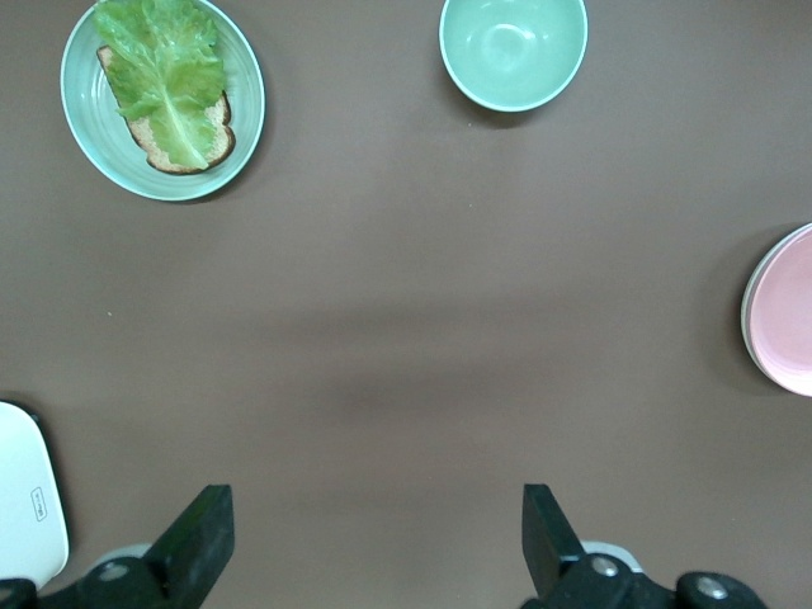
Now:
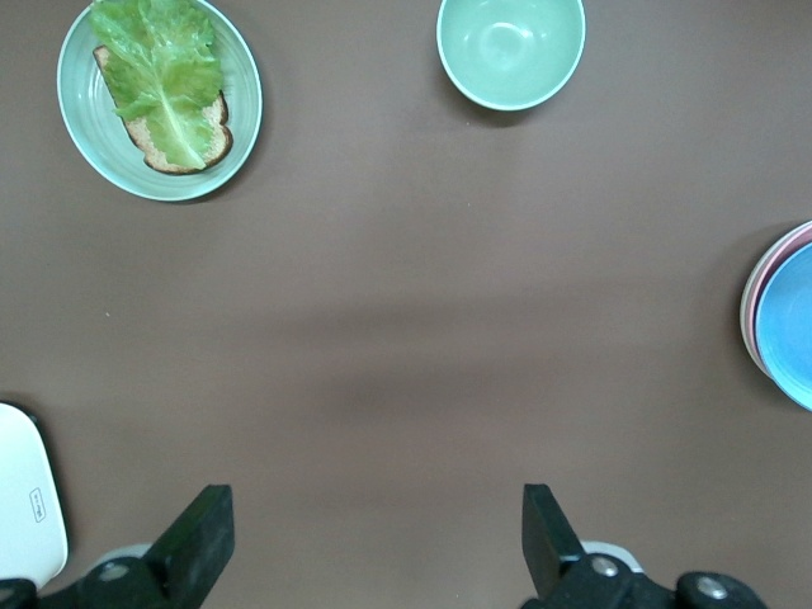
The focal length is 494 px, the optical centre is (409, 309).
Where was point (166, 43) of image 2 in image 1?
[170, 44]
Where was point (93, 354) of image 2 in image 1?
[95, 353]
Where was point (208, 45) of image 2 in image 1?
[211, 45]
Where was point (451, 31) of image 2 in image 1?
[453, 32]
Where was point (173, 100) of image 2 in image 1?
[176, 100]
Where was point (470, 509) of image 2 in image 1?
[470, 509]
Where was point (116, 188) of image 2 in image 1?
[118, 188]
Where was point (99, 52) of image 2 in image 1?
[103, 52]
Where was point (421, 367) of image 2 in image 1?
[423, 367]
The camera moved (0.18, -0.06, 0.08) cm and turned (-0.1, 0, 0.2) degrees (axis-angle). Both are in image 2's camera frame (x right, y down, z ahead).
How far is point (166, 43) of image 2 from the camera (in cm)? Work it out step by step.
In image 1: (170, 44)
Lens distortion: small
Without the rotation = (170, 44) rotated by (0.1, 0, -0.2) degrees = (169, 44)
Disparity in x = 169 - 166 = 3 px, too small to triangulate
Estimated depth ≈ 46.6 cm
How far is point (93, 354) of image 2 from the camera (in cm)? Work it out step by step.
In image 1: (95, 353)
Lens distortion: small
Without the rotation = (95, 353) rotated by (0.1, 0, -0.2) degrees = (95, 353)
Disparity in x = 95 - 93 = 2 px, too small to triangulate
Estimated depth ≈ 56.0 cm
